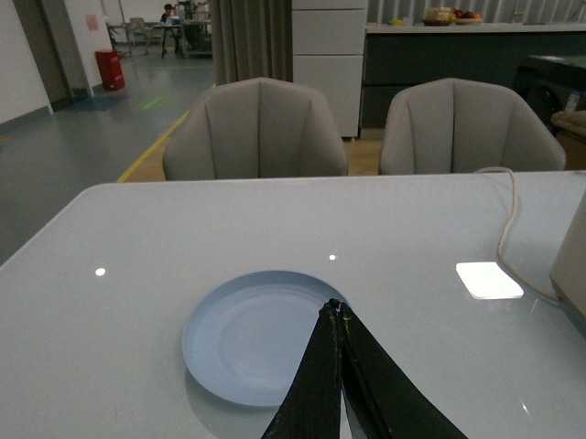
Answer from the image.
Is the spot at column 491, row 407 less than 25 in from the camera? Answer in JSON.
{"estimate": true}
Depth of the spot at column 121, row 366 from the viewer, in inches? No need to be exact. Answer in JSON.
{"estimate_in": 16}
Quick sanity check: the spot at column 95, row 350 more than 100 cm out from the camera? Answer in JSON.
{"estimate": false}
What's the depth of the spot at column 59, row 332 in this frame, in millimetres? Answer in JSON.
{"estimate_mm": 454}
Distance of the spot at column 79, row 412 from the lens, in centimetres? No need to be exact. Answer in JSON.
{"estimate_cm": 36}
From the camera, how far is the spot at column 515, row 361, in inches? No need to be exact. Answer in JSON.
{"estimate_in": 16}
